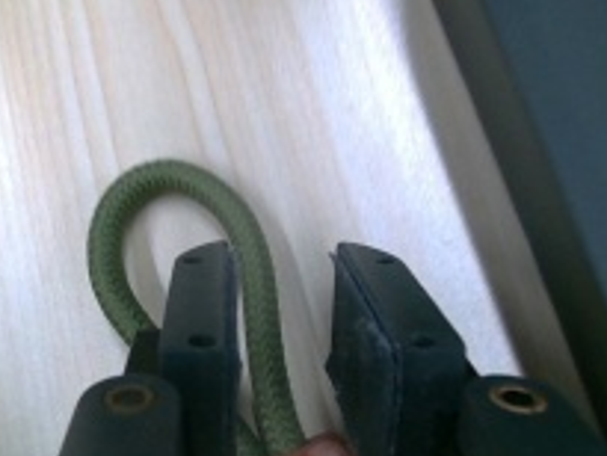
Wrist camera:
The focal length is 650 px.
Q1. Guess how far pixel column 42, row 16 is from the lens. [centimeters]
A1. 14.8

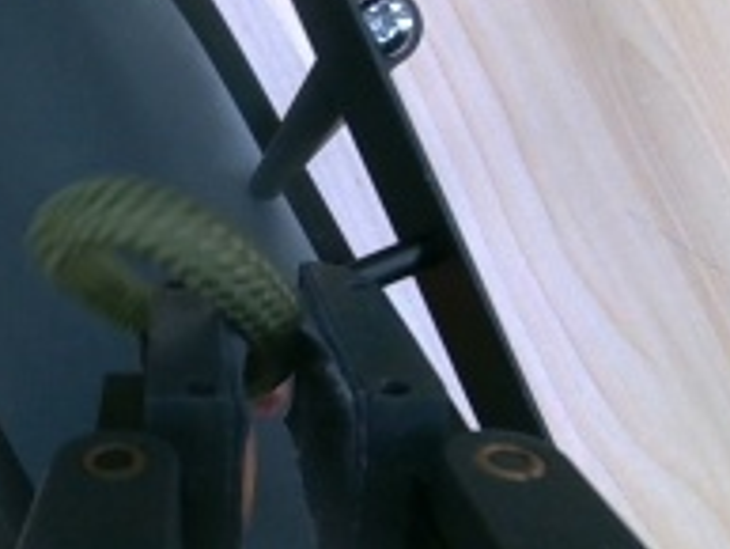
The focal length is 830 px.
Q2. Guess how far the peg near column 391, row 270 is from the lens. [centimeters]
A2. 9.6

